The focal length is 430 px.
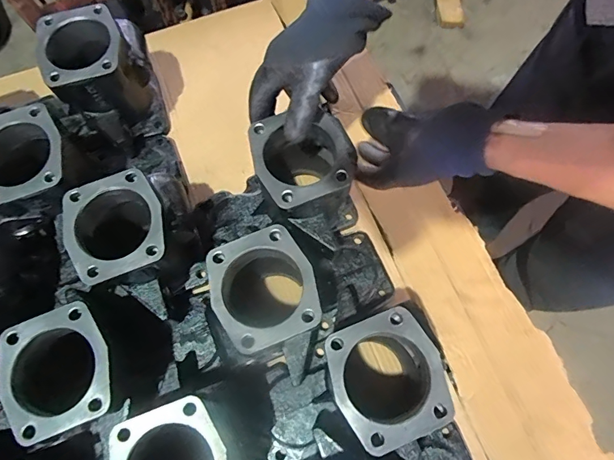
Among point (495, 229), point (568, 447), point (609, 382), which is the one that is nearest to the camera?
point (568, 447)

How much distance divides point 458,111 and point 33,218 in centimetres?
44.3

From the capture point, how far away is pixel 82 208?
0.41 meters

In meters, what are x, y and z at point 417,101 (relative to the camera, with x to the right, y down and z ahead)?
(0.354, -0.412, 1.370)

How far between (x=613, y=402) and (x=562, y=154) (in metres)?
1.01

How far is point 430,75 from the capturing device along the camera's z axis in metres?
1.35

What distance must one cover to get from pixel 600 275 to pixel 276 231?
49.5 cm

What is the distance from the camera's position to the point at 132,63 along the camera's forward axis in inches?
19.74

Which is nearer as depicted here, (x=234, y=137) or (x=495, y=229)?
(x=234, y=137)

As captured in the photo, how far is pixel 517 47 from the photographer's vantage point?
1.36m

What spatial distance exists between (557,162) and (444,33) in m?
1.22

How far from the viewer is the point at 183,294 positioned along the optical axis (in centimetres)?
49.8

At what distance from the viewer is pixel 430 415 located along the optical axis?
344mm

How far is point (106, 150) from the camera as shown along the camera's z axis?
554mm

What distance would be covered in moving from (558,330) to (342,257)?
0.86m

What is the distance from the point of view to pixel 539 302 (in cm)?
67.0

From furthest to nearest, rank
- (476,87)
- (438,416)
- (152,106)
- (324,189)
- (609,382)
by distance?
(476,87)
(609,382)
(152,106)
(324,189)
(438,416)

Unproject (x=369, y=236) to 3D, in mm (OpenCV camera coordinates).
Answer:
(77, 8, 526)

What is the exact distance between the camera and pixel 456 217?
53.7 cm

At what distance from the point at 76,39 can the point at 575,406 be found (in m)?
0.70

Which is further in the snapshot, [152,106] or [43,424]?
[152,106]

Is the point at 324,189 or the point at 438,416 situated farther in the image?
the point at 324,189

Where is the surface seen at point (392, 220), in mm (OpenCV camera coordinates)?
(107, -12, 536)
